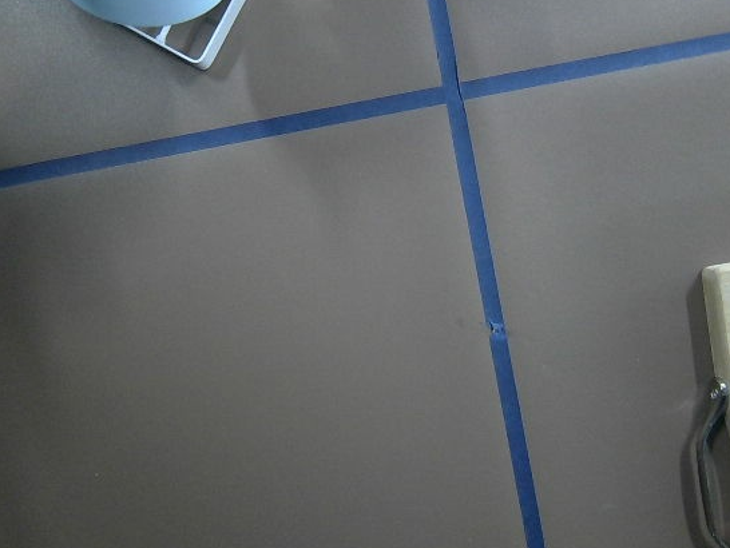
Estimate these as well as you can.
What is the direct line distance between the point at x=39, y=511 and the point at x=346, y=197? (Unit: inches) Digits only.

9.7

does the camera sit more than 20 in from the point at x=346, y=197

No.

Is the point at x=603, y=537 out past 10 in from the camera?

Yes.

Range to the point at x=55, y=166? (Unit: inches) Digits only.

13.6

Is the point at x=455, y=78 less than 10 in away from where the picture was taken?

No.

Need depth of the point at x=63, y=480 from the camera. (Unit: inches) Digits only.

13.9

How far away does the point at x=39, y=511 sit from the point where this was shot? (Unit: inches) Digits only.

14.0

